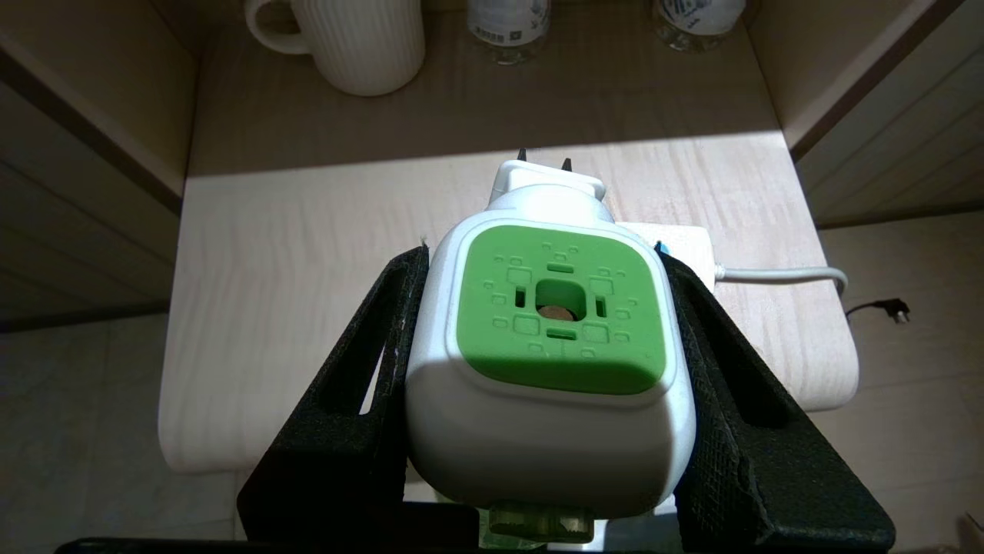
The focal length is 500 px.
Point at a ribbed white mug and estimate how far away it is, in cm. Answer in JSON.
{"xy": [360, 35], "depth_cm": 34.8}
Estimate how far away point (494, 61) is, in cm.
41.1
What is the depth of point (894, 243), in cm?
120.4
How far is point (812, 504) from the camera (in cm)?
6.3
